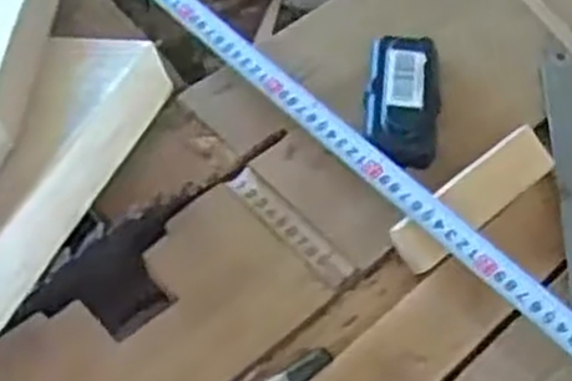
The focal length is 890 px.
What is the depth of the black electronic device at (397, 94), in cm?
62.8
